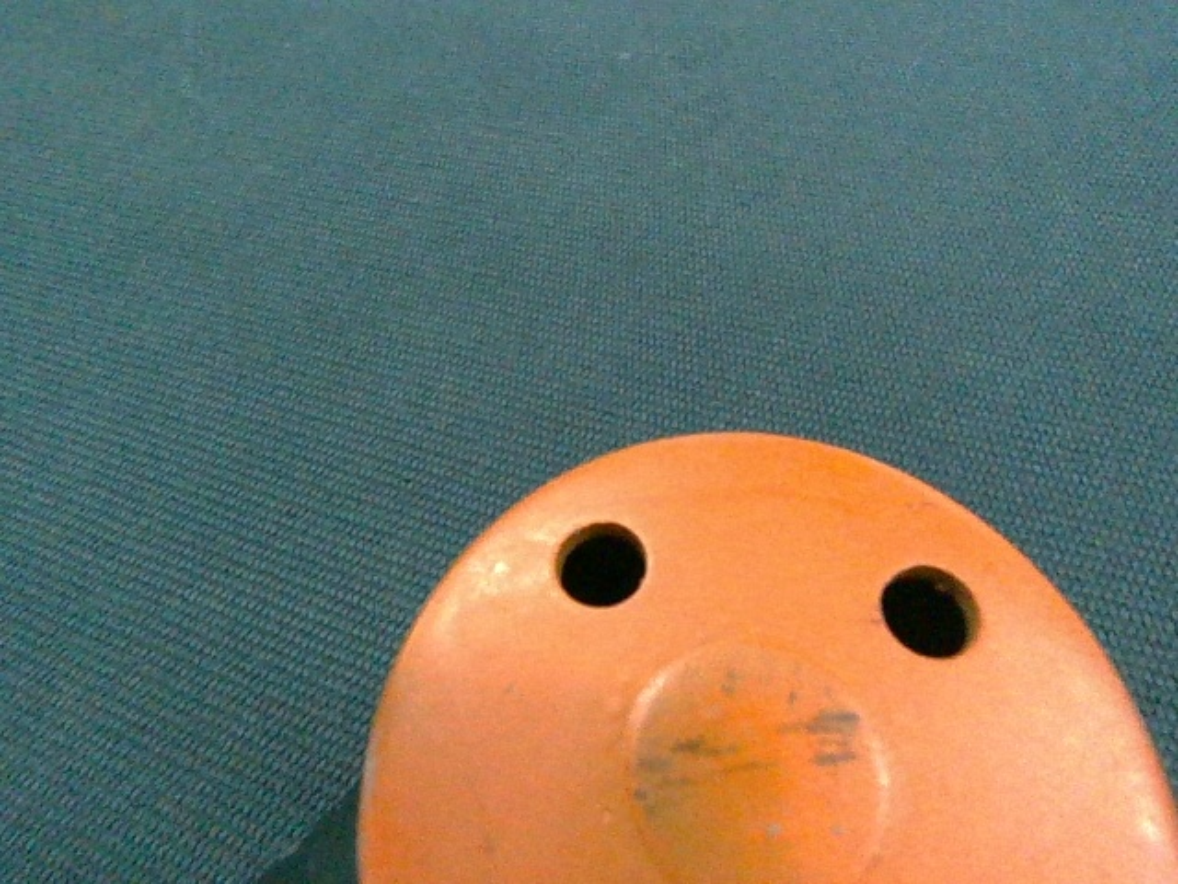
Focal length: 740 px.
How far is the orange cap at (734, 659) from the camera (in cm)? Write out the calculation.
Real size ≈ 6.5 cm
Edge pixels: (398, 659), (1107, 659)
Size in pixels = 1107 - 398 = 709 px
Depth = focal length · real size / size in pixels = 740 · 6.5 / 709 = 6.8 cm
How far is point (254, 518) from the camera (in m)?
0.152
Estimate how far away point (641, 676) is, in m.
0.067
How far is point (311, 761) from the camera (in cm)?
12.6
